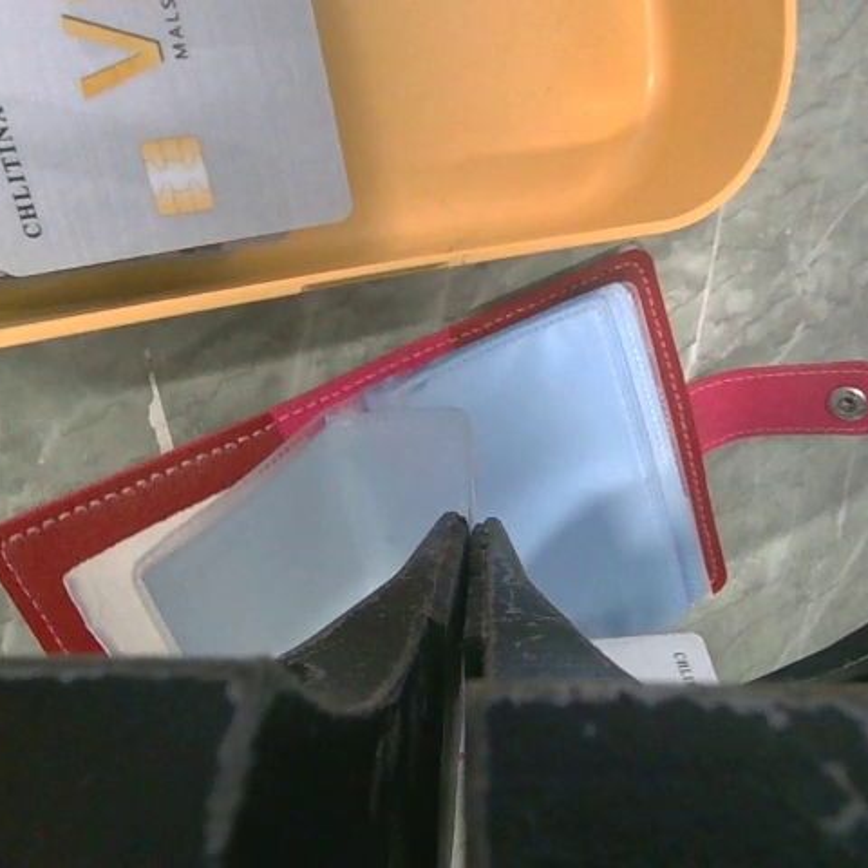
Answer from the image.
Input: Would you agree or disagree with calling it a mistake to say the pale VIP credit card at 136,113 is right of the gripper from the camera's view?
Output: Agree.
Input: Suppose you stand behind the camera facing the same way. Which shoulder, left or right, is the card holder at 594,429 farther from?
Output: Left.
